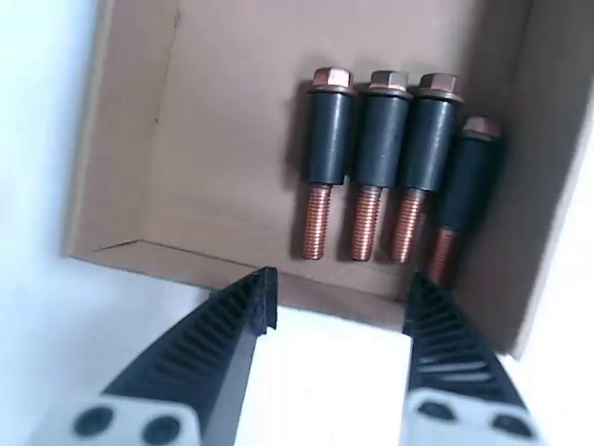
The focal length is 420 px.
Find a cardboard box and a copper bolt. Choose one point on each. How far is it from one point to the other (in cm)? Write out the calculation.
Cardboard box: at (188, 188), depth ~ 18.7 cm
Copper bolt: at (413, 202), depth ~ 17.3 cm
Offset across the image ~ 9.6 cm
Depth offset = 18.7 - 17.3 = 1.4 cm
Total distance = sqrt(offset across the image**2 + depth offset**2) = sqrt(9.6**2 + 1.4**2) = 9.7 cm
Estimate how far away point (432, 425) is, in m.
0.071
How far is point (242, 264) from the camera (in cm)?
19.0
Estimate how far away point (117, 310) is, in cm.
19.5
